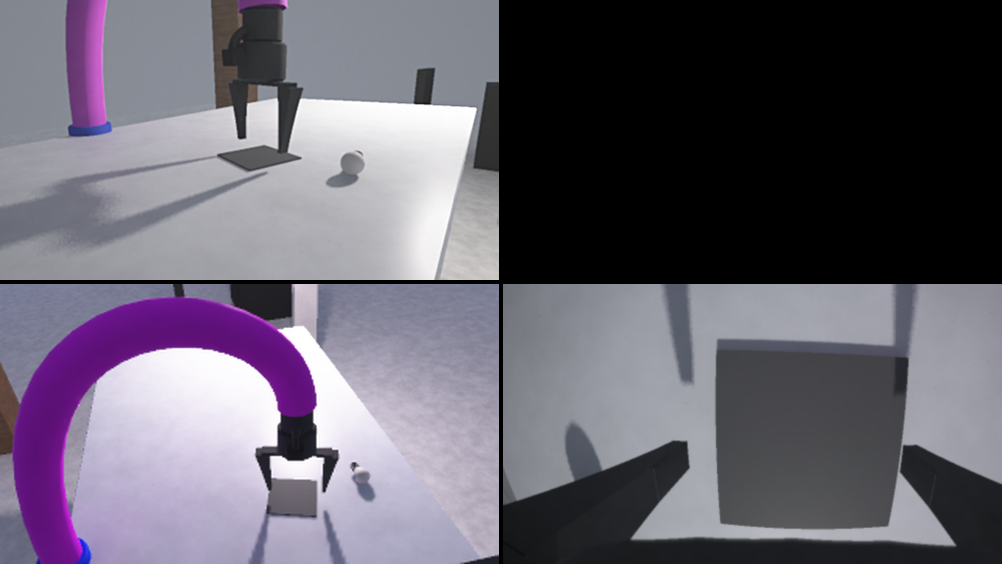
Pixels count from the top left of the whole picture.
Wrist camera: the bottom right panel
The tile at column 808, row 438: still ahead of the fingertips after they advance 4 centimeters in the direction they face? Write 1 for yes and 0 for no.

0

